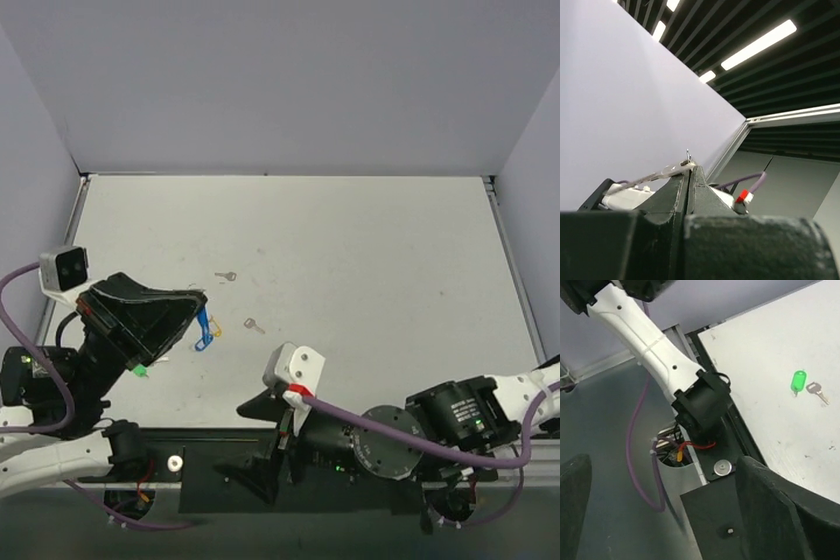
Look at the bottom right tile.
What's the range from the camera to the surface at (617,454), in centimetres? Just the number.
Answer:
61.8
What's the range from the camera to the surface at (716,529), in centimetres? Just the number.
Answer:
51.5
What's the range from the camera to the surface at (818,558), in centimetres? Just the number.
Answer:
7.4
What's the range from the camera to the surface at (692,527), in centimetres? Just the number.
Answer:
52.4
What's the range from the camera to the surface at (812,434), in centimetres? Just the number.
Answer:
57.2
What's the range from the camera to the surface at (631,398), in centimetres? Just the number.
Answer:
67.9
